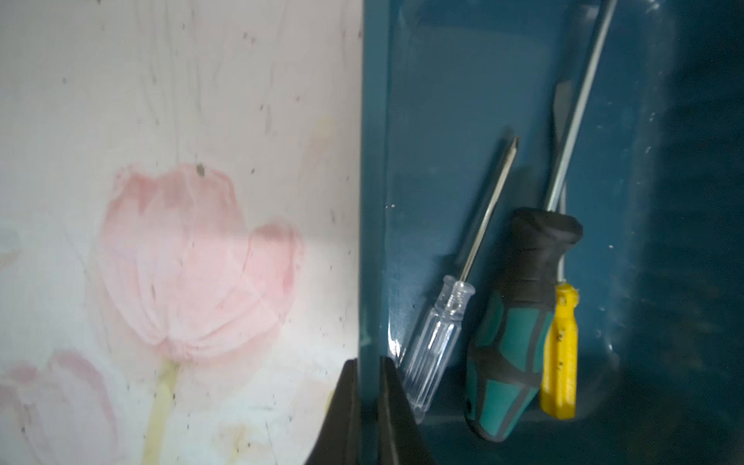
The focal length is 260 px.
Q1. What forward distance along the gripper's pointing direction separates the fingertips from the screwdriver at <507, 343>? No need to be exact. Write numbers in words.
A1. Twenty-two millimetres

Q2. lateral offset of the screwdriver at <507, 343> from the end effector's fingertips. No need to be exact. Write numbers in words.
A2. Right by sixty-five millimetres

